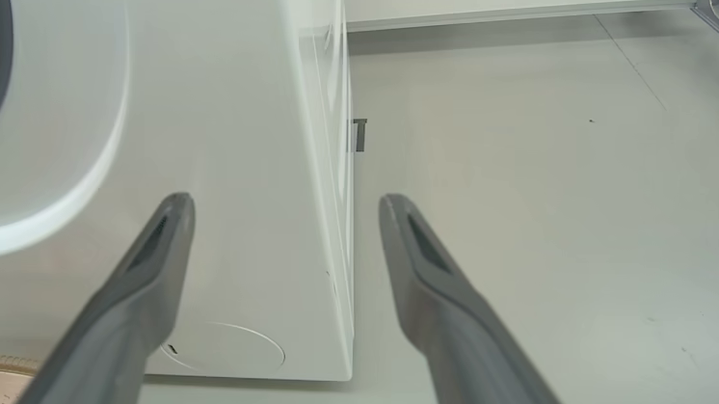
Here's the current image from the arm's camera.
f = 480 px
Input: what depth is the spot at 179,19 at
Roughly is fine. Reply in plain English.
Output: Close to 19 cm.
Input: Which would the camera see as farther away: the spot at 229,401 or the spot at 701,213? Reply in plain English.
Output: It would be the spot at 701,213.
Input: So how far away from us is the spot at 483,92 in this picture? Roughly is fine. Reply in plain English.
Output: That's 82 cm.
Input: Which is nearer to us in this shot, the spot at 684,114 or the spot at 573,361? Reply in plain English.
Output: Should be the spot at 573,361.
